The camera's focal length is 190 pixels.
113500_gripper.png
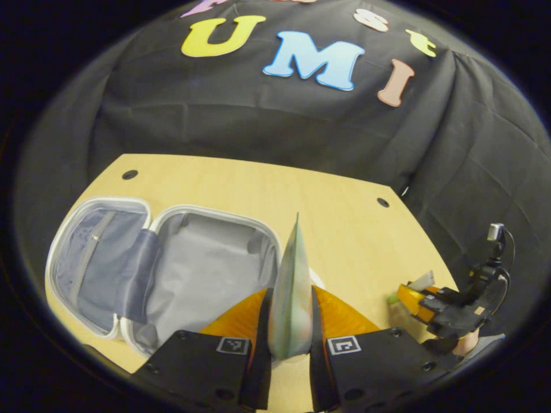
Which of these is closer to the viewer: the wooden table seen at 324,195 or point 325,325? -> Point 325,325.
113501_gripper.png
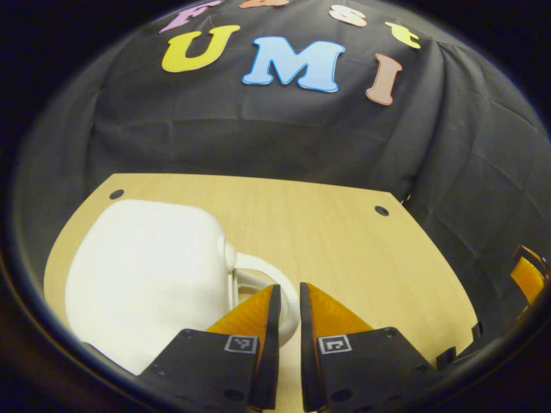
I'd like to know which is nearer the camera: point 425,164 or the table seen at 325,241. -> The table seen at 325,241.
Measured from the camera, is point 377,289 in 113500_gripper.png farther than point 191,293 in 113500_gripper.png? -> Yes.
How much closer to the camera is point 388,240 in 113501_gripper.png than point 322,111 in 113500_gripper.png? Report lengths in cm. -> 25.1 centimetres.
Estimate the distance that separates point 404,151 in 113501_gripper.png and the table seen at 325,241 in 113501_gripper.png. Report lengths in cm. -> 72.9 centimetres.
